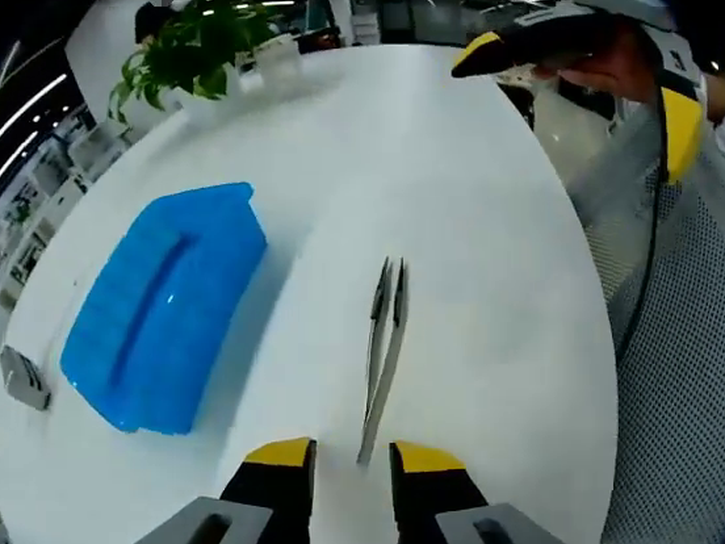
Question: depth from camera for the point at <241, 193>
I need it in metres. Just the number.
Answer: 0.167

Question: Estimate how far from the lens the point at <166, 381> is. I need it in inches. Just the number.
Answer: 4.2

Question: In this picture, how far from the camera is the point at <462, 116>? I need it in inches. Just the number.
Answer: 13.2

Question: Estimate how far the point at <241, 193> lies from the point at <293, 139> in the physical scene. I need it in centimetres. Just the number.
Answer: 19.9

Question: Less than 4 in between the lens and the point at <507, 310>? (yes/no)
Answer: no

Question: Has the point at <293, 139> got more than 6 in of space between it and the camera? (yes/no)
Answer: yes

